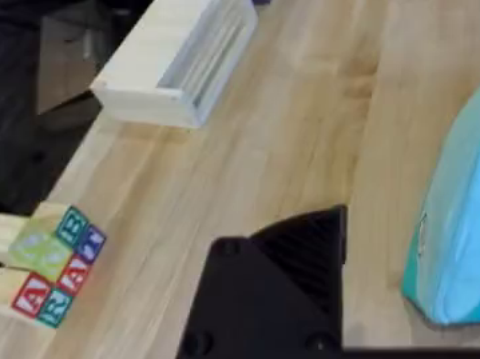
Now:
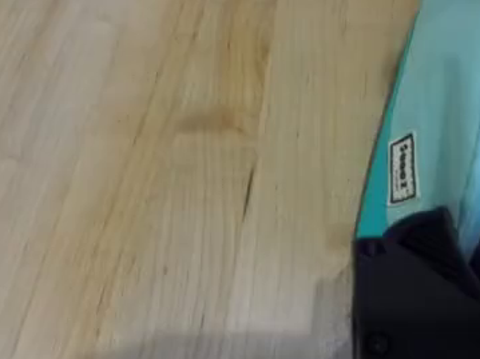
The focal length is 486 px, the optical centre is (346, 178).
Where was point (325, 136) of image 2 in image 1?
[389, 215]
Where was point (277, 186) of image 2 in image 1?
[357, 246]
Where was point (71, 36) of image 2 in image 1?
[243, 160]
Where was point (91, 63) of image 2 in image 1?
[253, 175]
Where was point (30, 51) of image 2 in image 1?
[221, 169]
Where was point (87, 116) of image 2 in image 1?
[250, 206]
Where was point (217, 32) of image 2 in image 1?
[325, 152]
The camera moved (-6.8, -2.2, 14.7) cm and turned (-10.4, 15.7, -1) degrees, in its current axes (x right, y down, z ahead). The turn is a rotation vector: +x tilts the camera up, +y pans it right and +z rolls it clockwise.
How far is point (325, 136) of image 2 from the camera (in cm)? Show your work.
In image 1: (389, 215)
Lens distortion: small
With the camera's turn undone = (389, 215) rotated by (10.4, -15.7, 1) degrees = (254, 125)
Shift in x = 254 - 325 = -71 px
Pixels from centre = 254 - 346 = -92 px
Depth = (focal length * move right - pixels from centre * move ahead) / shift = (486 * (-6.8) - (-92) * 14.7) / (-71) = (-3304.8 - (-1352.4)) / (-71) = -1952.4 / (-71) = 27.5 cm
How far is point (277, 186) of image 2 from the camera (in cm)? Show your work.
In image 1: (357, 246)
Lens distortion: small
With the camera's turn undone = (357, 246) rotated by (10.4, -15.7, 1) degrees = (221, 157)
Shift in x = 221 - 277 = -56 px
Pixels from centre = 221 - 346 = -125 px
Depth = (focal length * move right - pixels from centre * move ahead) / shift = (486 * (-6.8) - (-125) * 14.7) / (-56) = (-3304.8 - (-1837.5)) / (-56) = -1467.3 / (-56) = 26.2 cm
